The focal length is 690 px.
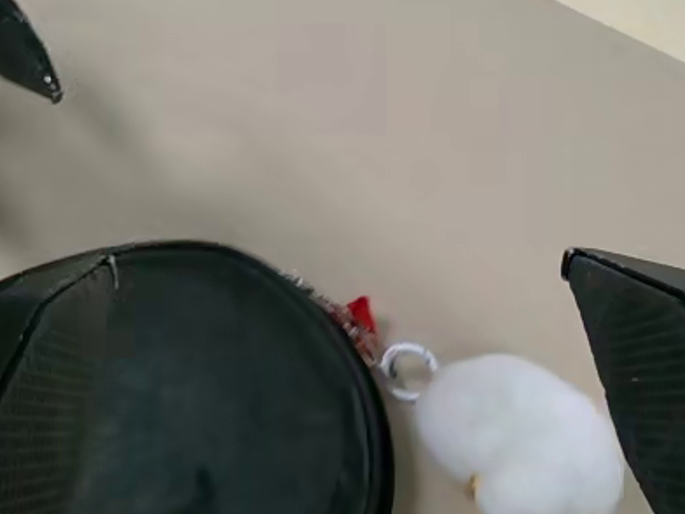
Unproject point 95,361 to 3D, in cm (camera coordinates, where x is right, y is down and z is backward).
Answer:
(-3.3, 1.4, -9.0)

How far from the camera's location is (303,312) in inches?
10.43

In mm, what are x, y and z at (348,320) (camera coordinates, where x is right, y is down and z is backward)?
(2, 24, -268)

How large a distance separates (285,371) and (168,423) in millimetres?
45

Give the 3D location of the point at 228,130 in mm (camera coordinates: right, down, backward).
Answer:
(-62, -68, -364)

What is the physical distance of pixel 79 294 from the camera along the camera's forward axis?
0.084 metres

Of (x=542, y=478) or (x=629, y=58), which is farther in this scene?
(x=629, y=58)

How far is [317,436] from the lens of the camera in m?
0.236

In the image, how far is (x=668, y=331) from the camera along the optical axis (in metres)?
0.083

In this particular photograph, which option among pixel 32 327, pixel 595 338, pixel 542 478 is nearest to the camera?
pixel 32 327

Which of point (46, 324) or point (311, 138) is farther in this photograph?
point (311, 138)

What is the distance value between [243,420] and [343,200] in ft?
0.437

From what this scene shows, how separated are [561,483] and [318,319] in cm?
9.9

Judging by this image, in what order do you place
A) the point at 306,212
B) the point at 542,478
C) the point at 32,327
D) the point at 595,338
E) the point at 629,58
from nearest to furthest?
the point at 32,327 → the point at 595,338 → the point at 542,478 → the point at 306,212 → the point at 629,58

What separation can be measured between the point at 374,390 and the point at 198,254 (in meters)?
0.089

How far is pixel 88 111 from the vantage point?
0.359m

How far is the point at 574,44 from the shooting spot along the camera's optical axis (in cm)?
47.0

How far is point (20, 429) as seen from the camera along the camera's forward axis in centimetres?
6.5

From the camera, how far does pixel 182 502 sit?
0.711ft

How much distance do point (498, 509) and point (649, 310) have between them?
0.153 m

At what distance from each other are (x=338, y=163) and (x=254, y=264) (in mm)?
99

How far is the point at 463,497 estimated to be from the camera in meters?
0.240
